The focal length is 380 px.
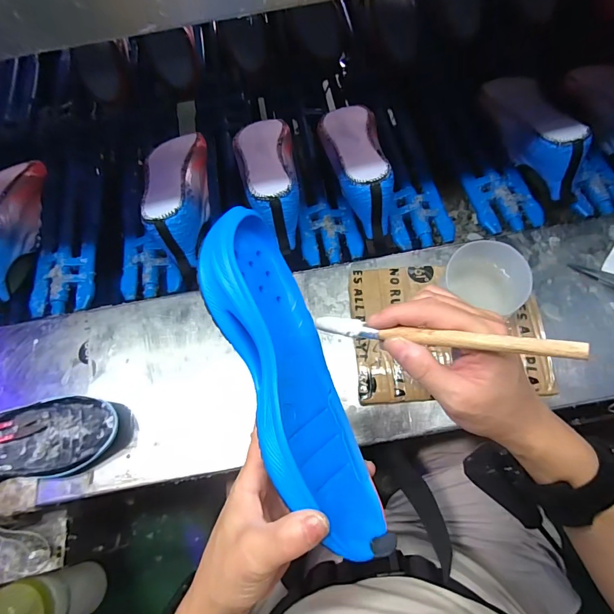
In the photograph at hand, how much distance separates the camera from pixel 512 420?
260 mm

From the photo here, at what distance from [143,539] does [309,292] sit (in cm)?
103.2

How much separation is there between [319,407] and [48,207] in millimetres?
620

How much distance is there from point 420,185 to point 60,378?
0.607 meters

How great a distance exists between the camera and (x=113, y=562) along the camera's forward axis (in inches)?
41.08

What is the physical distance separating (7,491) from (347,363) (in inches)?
16.92

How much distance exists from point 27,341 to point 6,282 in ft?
0.364

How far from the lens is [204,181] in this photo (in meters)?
0.619

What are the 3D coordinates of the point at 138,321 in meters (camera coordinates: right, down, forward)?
(-0.232, 0.020, 0.525)

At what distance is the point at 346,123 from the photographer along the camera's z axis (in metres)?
0.615

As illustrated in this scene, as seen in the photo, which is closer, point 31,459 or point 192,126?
point 31,459

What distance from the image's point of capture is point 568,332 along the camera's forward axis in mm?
474

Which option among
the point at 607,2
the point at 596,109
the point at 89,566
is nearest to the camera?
the point at 89,566

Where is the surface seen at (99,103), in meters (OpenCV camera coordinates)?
(-0.410, -0.401, 0.751)

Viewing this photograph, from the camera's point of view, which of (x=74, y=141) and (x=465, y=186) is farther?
(x=74, y=141)

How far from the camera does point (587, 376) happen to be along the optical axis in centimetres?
45.8

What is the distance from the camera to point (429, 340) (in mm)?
261

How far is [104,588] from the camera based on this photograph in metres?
0.552

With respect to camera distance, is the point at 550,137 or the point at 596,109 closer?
the point at 550,137

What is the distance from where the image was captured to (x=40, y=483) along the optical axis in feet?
1.493

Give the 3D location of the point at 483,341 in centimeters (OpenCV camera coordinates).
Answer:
(11.1, 2.2, 24.1)

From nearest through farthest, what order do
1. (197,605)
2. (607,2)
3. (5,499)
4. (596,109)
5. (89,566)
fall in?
(197,605), (5,499), (89,566), (596,109), (607,2)

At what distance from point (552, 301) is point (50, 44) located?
22.89 inches
